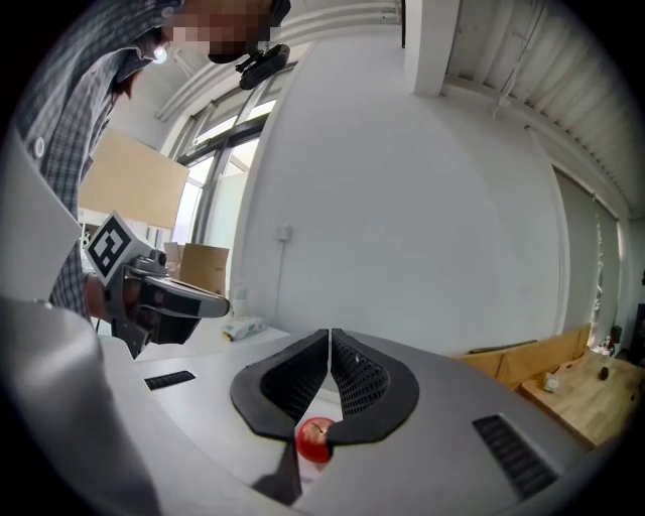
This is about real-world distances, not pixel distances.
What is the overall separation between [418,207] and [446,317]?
56.8 cm

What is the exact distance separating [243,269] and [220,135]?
220.8 cm

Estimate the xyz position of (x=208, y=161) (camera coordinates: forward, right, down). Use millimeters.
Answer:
(1824, -1920, -1531)

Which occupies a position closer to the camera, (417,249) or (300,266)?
(417,249)

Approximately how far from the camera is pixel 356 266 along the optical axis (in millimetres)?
737

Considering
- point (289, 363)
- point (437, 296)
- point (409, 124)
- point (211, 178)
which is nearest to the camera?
point (289, 363)

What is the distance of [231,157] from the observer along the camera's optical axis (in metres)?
1.618

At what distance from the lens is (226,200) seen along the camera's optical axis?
57.34 inches

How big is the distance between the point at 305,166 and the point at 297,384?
1.013 metres

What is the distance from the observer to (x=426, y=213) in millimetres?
664

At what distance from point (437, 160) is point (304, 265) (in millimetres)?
955

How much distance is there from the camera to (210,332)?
0.529 m

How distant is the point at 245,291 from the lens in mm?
711

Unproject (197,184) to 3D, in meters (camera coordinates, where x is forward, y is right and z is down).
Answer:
(1.842, -2.083, -1.150)

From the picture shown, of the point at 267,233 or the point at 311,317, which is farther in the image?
the point at 267,233

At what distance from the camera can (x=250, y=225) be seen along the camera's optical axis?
0.928m

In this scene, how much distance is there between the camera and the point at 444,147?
2.114 ft
